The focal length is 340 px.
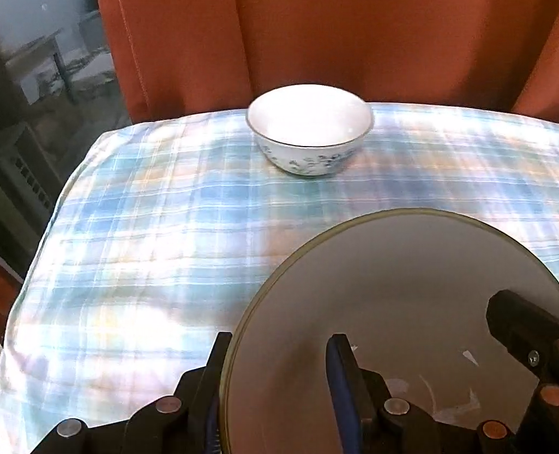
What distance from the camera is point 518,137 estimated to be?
1.328ft

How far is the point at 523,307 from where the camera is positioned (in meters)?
0.087

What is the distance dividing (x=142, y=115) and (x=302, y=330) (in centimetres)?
46.1

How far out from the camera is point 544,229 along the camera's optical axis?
0.973 feet

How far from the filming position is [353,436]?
2.59 inches

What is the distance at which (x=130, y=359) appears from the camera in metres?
0.231

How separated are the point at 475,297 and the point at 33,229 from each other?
4.701ft

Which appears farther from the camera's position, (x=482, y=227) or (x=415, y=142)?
(x=415, y=142)

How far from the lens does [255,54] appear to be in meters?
0.383

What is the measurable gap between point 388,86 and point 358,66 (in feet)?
0.181

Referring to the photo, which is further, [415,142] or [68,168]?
[68,168]

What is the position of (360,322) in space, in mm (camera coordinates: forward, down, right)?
(118, 35, 30)

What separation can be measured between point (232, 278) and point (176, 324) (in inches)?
2.37

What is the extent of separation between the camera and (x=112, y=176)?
0.372 meters

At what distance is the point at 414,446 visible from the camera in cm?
5.5

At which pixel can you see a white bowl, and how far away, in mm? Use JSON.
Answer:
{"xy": [310, 129], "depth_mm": 363}

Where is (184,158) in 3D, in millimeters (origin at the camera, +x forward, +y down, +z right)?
(383, -83, -112)

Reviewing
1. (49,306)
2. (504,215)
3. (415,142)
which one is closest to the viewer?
(49,306)
